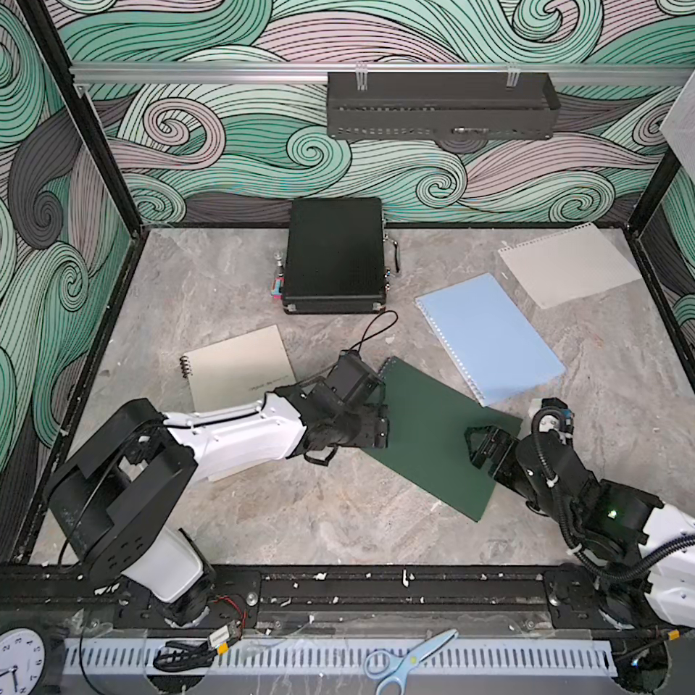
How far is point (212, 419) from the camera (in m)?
0.523
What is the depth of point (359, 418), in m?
0.810
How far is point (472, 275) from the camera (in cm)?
114.1
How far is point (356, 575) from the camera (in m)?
0.780
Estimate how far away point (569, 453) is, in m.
0.626
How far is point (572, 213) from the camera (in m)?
1.261
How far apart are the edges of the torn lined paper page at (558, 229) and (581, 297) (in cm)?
18.8
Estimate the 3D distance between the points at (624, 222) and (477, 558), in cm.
86.4
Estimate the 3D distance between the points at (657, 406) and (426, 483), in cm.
44.6
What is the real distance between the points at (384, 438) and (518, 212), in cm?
69.3
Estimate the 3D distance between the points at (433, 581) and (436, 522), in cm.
8.1
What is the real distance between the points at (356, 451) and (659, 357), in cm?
60.9
